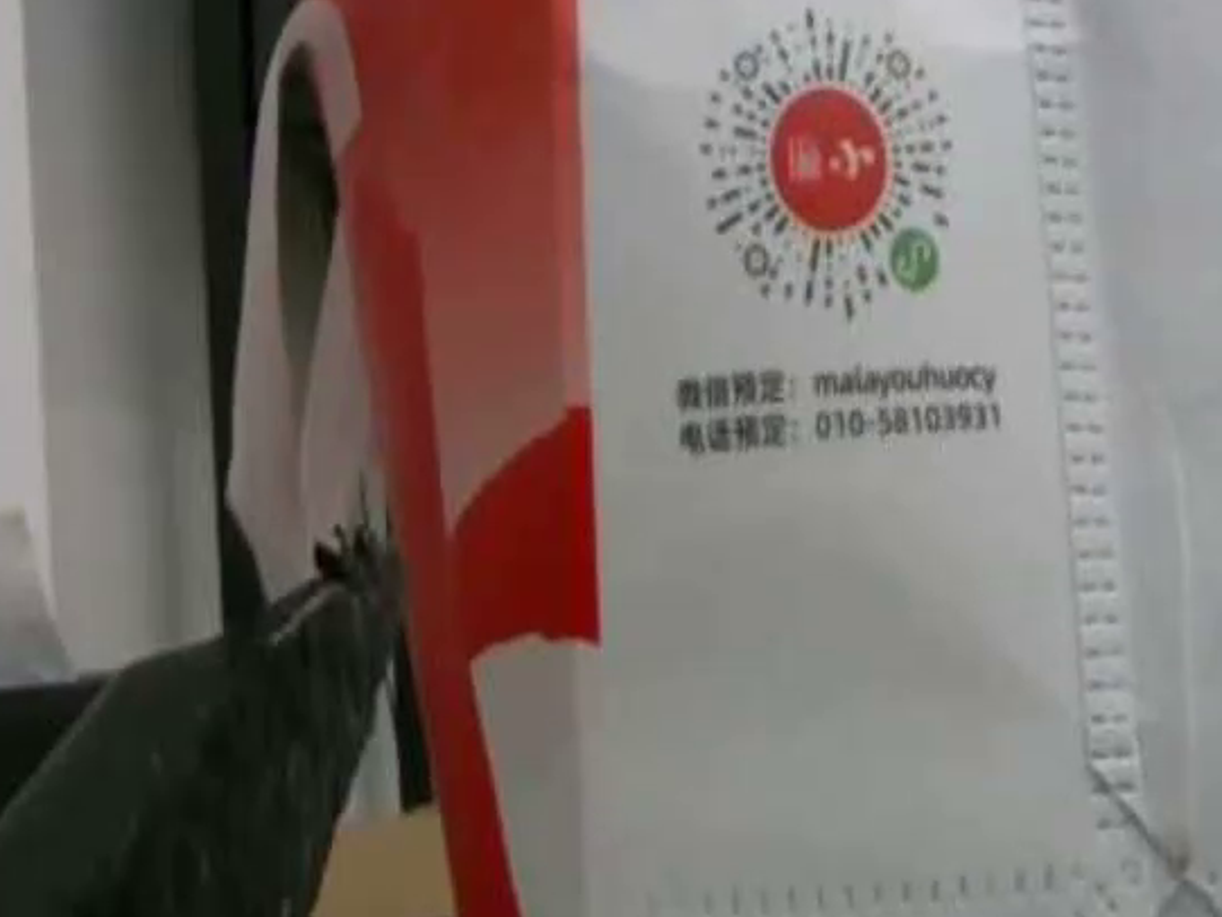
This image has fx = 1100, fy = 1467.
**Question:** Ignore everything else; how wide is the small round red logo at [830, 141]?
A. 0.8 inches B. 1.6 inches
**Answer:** A

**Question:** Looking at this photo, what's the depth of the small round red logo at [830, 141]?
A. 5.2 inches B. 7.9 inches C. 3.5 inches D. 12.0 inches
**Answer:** B

